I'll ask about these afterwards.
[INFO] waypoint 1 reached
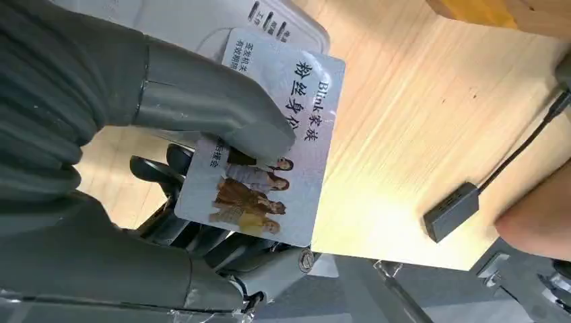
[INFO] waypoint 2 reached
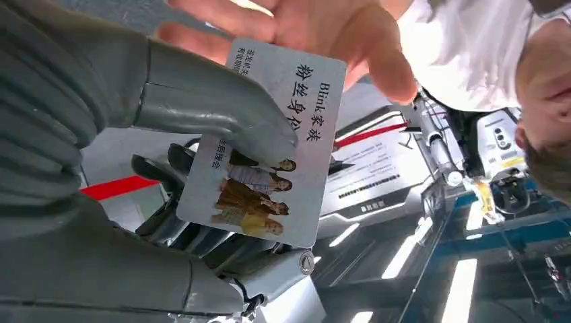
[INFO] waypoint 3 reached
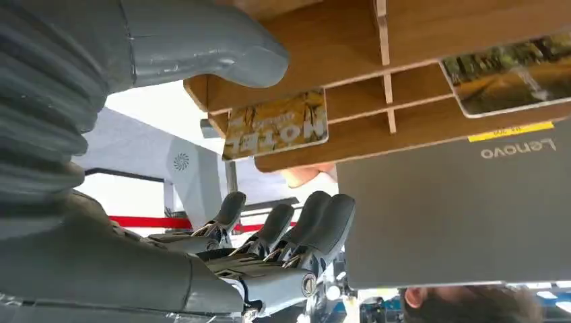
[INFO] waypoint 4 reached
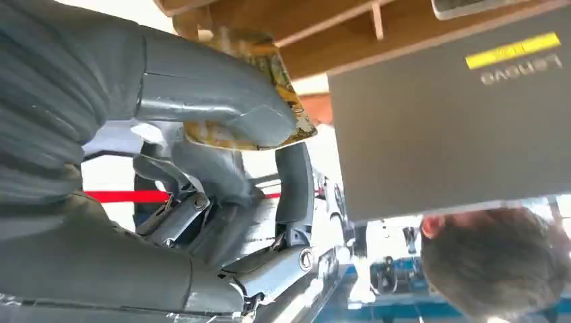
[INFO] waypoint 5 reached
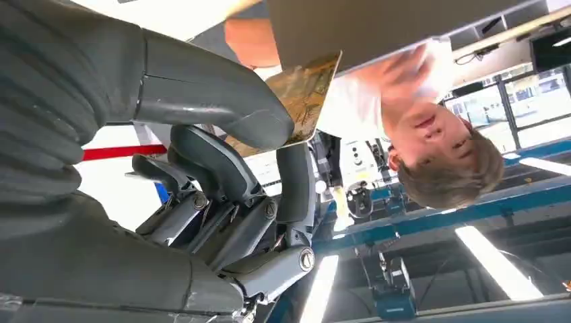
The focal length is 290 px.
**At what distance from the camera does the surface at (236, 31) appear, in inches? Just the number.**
22.5

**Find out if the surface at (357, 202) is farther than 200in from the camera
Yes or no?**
No.

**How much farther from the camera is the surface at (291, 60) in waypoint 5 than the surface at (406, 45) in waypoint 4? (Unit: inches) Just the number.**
3.3

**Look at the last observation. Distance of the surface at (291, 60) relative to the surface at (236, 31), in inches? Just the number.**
14.3

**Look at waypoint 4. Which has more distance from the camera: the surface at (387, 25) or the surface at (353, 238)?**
surface at (353, 238)

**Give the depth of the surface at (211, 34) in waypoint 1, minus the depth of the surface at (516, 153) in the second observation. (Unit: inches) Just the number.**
-62.6

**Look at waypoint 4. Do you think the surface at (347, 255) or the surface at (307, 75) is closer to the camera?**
surface at (307, 75)

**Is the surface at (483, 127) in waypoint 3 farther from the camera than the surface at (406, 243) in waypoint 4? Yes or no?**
No.

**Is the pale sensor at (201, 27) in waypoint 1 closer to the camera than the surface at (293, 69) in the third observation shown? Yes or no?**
Yes.

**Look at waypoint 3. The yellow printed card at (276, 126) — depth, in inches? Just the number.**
6.0

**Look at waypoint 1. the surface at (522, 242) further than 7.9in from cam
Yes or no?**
Yes.

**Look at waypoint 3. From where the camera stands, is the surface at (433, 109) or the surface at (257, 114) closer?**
surface at (257, 114)

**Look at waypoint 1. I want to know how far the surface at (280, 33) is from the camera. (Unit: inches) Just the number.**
5.9

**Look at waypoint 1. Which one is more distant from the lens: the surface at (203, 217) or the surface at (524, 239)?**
surface at (524, 239)

